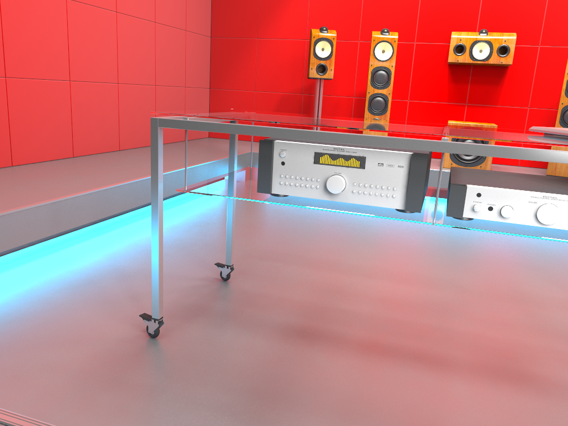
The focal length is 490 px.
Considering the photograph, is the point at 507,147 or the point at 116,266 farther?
the point at 116,266

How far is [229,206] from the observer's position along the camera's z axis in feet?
6.30

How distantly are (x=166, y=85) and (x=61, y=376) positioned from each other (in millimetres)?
3395

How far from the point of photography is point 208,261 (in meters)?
2.23

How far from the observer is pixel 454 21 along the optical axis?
4.21 meters

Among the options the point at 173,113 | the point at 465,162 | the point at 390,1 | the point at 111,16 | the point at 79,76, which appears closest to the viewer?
the point at 173,113

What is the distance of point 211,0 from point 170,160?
220cm

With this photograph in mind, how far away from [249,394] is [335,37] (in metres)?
3.41

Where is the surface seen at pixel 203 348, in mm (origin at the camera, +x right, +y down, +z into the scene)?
(-244, 408, 1486)

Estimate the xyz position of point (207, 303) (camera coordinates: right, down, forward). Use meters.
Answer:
(-0.28, 0.33, 1.80)

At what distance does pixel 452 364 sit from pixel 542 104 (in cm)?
342

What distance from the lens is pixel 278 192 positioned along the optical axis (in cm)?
132

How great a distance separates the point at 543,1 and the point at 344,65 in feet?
5.52

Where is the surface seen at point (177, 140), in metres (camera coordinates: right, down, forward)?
(-0.99, -0.67, 4.58)

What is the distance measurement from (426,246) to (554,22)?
261 cm

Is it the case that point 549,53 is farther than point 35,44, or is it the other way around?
point 549,53

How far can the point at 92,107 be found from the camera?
3.44 m

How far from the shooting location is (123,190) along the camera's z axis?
259 centimetres

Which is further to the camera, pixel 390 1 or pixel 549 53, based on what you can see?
pixel 390 1

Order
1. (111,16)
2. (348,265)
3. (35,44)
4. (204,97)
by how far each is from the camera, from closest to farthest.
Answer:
(348,265)
(35,44)
(111,16)
(204,97)

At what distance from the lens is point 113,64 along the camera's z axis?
3.60 meters

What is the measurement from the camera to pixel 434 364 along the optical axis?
1470 mm

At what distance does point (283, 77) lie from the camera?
15.7ft
